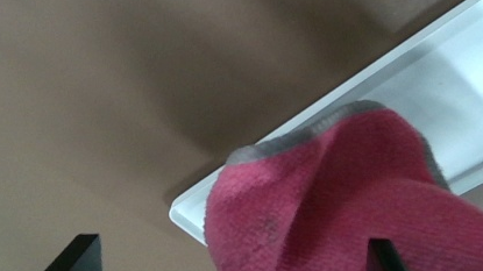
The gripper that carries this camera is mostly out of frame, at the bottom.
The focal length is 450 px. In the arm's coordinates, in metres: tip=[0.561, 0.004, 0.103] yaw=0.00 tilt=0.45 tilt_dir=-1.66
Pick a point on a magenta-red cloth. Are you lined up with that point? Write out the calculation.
Magenta-red cloth: pixel (295, 215)
Spot straight below the gripper: (244, 174)
Offset right in the picture ~ 0.023 m
Offset up in the picture ~ -0.008 m
Picture right, in the arm's axes = (cos(yaw), sin(yaw)) = (cos(0.00), sin(0.00)) = (1.000, 0.000)
Picture up, in the arm's axes = (-sin(yaw), cos(yaw)) = (0.000, 1.000)
Move = offset right * picture right + offset up * picture up = 0.023 * (1.000, 0.000) + (-0.008) * (0.000, 1.000) = (0.023, -0.008) m
Target = tip + move = (0.561, 0.004) + (0.023, -0.008) = (0.584, -0.004) m
Length of the move = sqrt(0.023**2 + (-0.008)**2) = 0.024 m
Lined up (within 0.02 m)? 0.024 >= 0.02, so no
